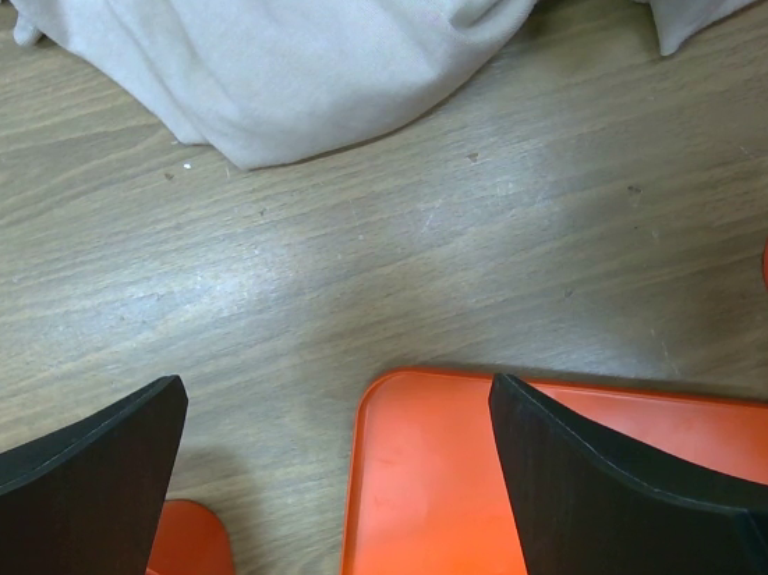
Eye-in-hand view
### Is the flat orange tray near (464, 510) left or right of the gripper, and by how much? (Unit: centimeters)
right: 5.4 centimeters

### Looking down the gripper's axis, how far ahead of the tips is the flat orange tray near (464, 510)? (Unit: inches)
0.3 inches

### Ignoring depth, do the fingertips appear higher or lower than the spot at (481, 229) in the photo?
lower

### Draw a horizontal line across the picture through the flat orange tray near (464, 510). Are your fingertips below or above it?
above

